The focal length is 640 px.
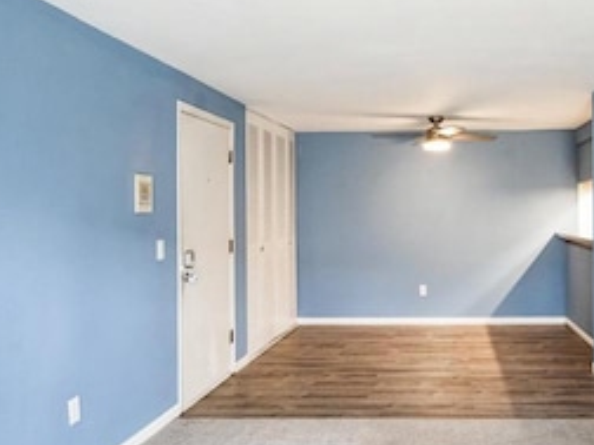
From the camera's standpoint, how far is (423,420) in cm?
396

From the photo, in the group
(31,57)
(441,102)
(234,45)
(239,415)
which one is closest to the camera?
(31,57)

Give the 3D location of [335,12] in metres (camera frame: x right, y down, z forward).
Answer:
(0.20, -0.96, 2.91)

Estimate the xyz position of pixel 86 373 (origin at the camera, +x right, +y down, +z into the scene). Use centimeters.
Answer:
(-97, 72, 336)

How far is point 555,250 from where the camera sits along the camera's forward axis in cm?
681

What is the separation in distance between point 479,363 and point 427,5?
3473 millimetres

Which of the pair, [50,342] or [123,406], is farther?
[123,406]

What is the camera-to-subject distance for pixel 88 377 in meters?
3.38

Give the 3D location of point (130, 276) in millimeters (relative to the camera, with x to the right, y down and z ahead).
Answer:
(-862, 289, 3755)

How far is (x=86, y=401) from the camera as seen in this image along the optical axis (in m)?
3.36

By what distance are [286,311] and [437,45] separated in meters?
4.22

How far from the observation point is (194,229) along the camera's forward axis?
179 inches

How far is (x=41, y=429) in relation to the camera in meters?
3.02

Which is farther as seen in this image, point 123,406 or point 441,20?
point 123,406

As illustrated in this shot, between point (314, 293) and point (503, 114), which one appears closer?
point (503, 114)

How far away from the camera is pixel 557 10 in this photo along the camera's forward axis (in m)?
2.72

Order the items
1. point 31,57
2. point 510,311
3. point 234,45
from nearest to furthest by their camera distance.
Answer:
1. point 31,57
2. point 234,45
3. point 510,311

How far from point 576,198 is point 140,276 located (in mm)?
4929

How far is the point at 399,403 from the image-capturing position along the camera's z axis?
171 inches

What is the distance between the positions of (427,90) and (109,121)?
2277 mm

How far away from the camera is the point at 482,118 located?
19.9 ft

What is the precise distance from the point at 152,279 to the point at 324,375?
185 cm

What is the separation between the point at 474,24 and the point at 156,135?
2.00 m
